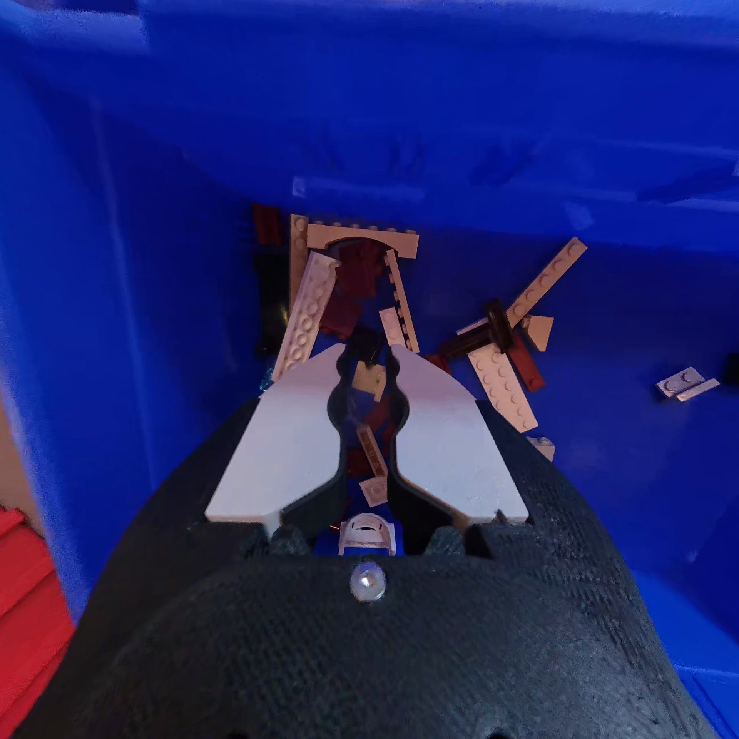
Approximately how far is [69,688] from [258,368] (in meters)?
0.123

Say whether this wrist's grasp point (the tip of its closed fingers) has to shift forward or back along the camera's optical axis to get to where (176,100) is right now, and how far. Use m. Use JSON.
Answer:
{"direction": "back", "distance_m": 0.082}

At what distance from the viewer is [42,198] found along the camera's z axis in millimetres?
60

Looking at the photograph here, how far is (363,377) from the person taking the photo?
0.522 ft

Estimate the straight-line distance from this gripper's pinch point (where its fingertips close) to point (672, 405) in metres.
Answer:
0.155

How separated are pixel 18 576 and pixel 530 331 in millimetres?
290

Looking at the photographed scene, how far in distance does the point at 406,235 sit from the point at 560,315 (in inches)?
3.21

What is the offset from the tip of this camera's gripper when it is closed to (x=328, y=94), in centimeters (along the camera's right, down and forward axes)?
(-0.7, -4.1, -8.7)

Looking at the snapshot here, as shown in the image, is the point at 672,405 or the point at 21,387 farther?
the point at 672,405

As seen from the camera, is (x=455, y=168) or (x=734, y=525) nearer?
(x=455, y=168)

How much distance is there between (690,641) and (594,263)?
19.9 centimetres

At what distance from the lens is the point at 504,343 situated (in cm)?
14.3

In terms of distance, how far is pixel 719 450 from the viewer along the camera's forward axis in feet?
0.529

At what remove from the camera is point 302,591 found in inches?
1.91

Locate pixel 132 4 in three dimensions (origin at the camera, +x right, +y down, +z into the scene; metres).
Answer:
(-0.072, -0.111, 0.094)

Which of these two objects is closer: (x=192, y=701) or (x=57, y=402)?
(x=192, y=701)

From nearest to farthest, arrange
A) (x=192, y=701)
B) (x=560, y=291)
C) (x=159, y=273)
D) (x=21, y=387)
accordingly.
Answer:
1. (x=192, y=701)
2. (x=21, y=387)
3. (x=159, y=273)
4. (x=560, y=291)

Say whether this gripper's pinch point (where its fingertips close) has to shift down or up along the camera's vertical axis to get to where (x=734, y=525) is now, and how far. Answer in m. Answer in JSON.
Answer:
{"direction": "down", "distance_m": 0.093}

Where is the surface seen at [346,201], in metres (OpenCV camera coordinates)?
(-0.009, -0.064, 0.117)

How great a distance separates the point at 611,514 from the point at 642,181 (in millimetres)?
180

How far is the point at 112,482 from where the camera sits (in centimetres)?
8.5

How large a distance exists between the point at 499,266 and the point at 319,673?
14.7 cm

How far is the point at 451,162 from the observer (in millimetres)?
77

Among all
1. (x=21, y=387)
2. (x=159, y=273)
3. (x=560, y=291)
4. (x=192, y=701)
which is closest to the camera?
(x=192, y=701)

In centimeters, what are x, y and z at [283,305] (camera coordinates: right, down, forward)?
(-4.2, -3.1, 15.0)

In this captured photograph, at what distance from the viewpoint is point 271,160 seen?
0.288 feet
